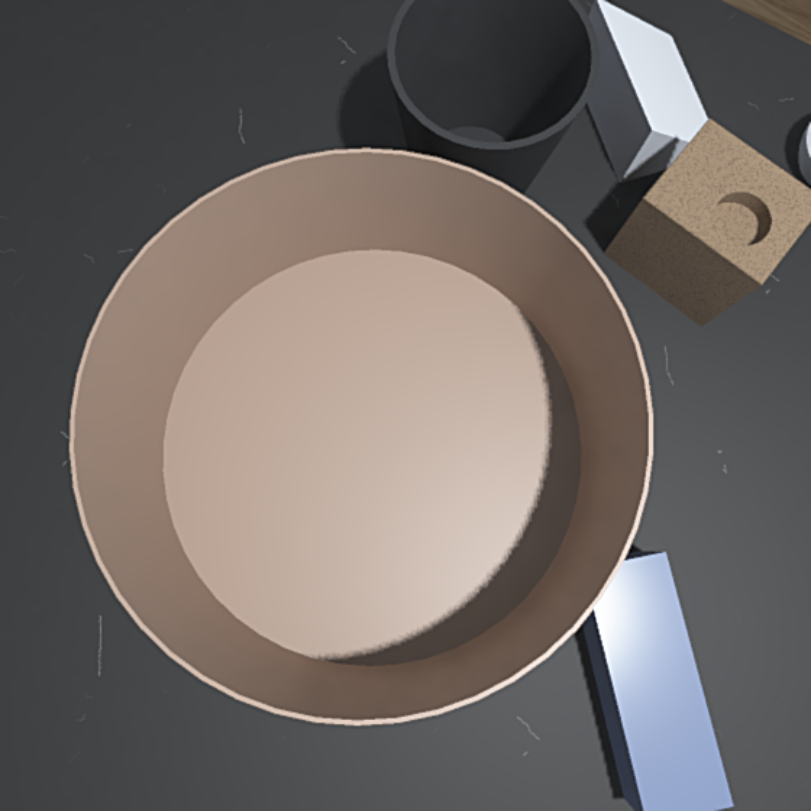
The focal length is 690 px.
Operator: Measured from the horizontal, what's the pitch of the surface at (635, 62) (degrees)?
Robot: approximately 39°
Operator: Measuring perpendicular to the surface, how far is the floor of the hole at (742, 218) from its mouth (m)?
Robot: approximately 0.010 m
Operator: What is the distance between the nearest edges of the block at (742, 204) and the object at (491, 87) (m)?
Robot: approximately 0.045 m
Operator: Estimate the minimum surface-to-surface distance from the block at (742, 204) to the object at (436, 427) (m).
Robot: approximately 0.054 m
